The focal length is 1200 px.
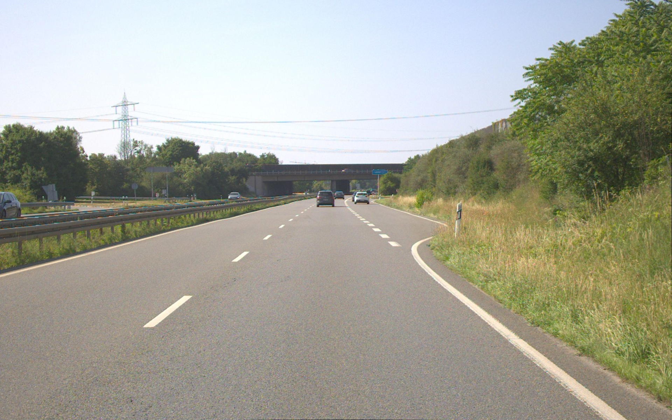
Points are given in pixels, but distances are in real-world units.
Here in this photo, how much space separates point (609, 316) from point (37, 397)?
5.68m

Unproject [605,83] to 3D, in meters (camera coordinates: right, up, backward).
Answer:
(8.75, 3.92, -38.66)

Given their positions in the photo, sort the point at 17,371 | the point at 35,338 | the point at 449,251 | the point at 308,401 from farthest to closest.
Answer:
the point at 449,251, the point at 35,338, the point at 17,371, the point at 308,401

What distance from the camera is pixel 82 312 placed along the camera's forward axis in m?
14.9

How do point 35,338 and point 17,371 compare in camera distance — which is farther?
point 35,338

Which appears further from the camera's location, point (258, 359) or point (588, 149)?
point (588, 149)

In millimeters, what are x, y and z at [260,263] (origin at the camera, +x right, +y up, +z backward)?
(-1479, -1165, -24207)

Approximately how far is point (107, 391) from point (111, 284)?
10.1 m

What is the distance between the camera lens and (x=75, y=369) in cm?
1009

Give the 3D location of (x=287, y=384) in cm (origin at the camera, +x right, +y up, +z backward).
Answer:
(-37, -141, -954)

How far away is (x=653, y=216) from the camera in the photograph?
23022 mm

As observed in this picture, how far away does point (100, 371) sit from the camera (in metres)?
10.1

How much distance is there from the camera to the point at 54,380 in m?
9.53

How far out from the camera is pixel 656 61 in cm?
3549

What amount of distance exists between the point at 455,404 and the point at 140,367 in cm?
302

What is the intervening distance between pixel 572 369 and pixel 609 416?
2175mm

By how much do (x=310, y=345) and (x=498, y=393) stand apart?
308cm

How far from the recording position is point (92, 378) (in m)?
9.74

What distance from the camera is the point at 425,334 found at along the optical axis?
1269 centimetres

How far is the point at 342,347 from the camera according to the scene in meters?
11.6

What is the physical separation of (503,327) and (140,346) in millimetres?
4198

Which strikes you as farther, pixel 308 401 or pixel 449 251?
pixel 449 251

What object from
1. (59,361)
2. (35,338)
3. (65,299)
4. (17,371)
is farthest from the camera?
(65,299)
